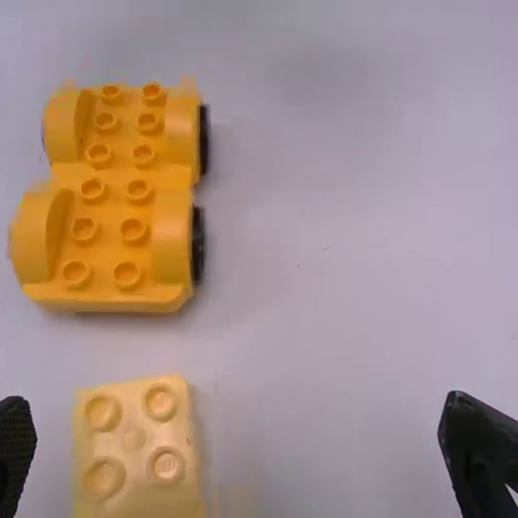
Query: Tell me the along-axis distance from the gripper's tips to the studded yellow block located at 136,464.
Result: 0.8 centimetres
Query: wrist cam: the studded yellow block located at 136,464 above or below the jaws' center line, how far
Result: Down by 2.5 centimetres
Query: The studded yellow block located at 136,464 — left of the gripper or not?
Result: Yes
